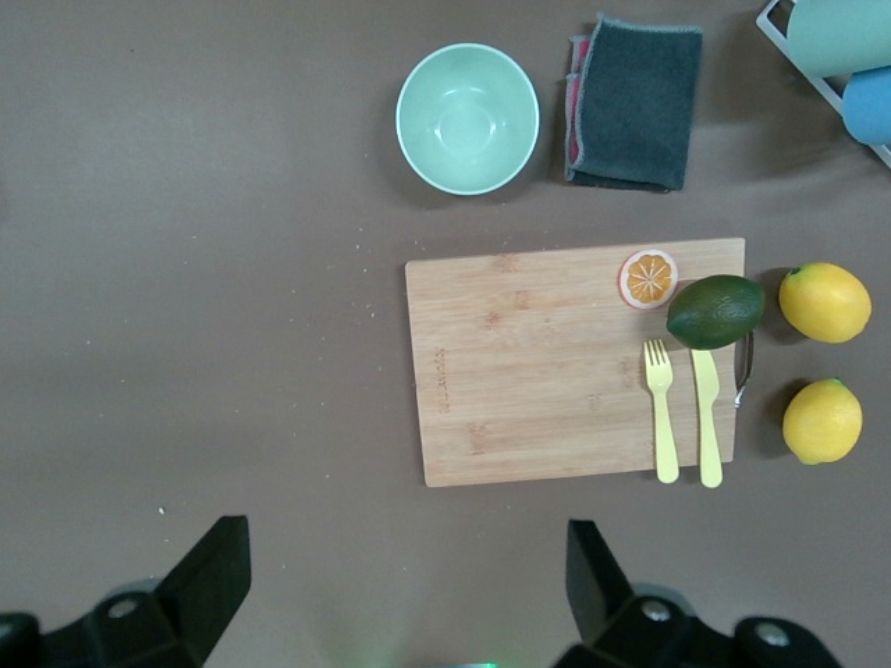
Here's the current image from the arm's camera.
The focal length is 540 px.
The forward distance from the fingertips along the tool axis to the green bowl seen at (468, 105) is 35 centimeters.
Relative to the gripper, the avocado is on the right.
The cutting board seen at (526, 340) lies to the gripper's right.
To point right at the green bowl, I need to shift 3 centimeters right and 23 centimeters up.
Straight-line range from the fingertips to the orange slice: 43 centimeters.
